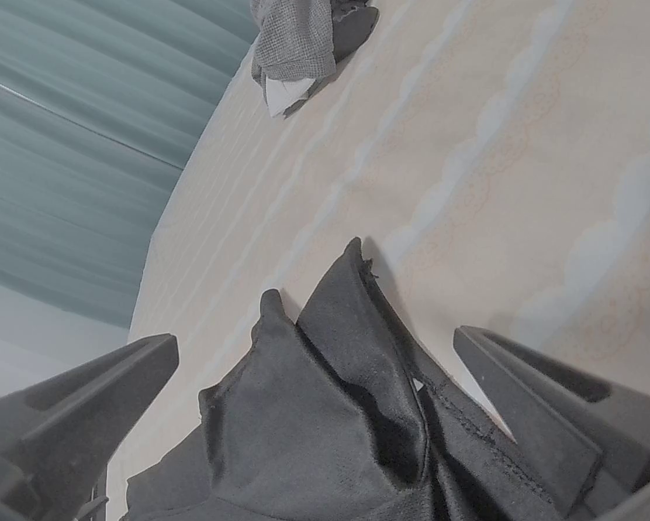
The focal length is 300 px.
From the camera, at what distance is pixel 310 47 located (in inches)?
9.42

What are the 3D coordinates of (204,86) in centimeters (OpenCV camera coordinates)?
(-61.4, -84.9, 128.4)

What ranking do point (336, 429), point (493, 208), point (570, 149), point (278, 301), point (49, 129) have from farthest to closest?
1. point (49, 129)
2. point (278, 301)
3. point (336, 429)
4. point (493, 208)
5. point (570, 149)

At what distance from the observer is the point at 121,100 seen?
1.195 m

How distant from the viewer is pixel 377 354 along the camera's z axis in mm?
141

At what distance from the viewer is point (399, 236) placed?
163 mm

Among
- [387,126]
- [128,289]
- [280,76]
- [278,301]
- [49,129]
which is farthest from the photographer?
[128,289]

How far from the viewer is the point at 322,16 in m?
0.227

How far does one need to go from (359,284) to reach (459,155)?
0.271 feet

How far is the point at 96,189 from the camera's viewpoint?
57.73 inches

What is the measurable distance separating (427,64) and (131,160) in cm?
174.8

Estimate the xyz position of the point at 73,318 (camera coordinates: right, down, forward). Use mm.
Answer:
(-2011, 580, 2053)

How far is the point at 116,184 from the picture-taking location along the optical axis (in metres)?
1.492

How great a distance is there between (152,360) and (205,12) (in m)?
1.582

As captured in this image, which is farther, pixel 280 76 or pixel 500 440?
pixel 280 76

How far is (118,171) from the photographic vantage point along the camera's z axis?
4.728 feet

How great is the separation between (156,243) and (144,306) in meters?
0.367

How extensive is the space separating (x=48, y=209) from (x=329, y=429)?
2.153m

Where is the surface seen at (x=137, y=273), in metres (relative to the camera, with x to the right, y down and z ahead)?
(-1.327, 0.142, 1.973)

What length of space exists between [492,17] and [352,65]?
0.150 meters

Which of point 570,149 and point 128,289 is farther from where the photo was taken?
point 128,289

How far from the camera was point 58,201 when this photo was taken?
4.670 ft

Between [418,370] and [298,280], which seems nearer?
[418,370]
